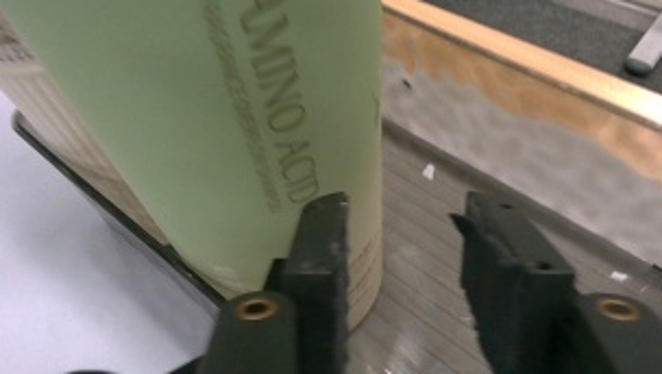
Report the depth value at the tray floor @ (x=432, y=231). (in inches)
9.4 inches
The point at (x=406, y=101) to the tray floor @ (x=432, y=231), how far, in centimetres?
7.6 centimetres
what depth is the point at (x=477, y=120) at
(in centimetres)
23.5 centimetres
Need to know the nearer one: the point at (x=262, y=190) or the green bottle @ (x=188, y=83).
the green bottle @ (x=188, y=83)
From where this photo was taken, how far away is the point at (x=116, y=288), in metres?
0.239 metres
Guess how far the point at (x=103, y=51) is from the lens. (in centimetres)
8.6 centimetres
